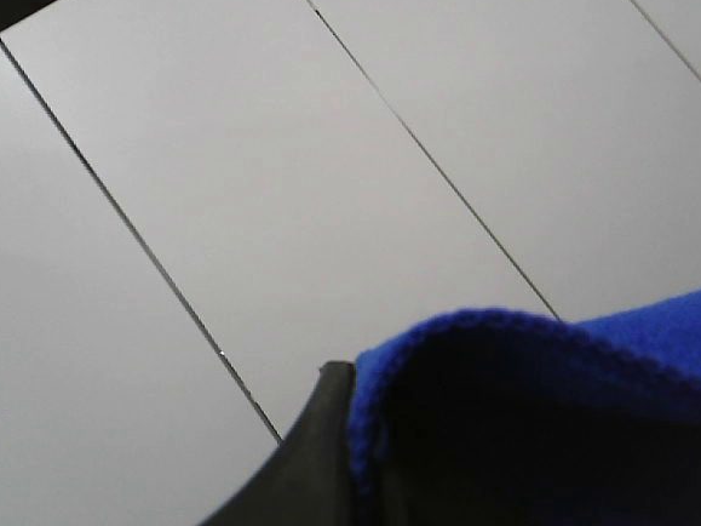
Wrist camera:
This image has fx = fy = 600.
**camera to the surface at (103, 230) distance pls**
49.2 cm.

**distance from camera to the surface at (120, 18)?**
52.0 cm.

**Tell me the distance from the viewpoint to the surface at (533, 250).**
50.8 cm.

